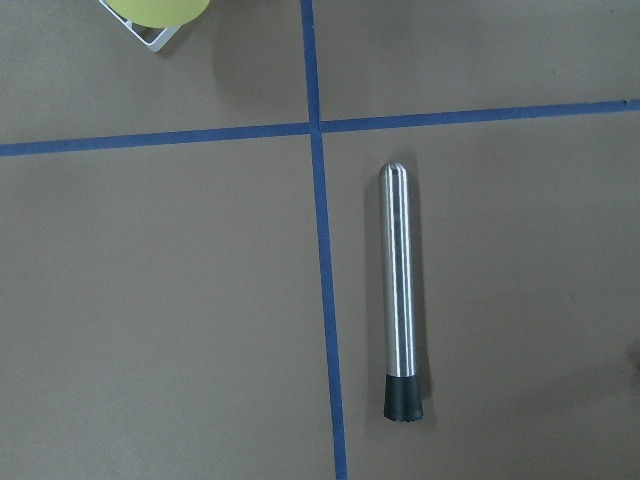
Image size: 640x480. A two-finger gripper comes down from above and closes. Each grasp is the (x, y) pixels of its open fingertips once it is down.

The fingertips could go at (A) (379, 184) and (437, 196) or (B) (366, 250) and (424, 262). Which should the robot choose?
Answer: B

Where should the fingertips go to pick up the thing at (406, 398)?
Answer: [[369, 289], [424, 288]]

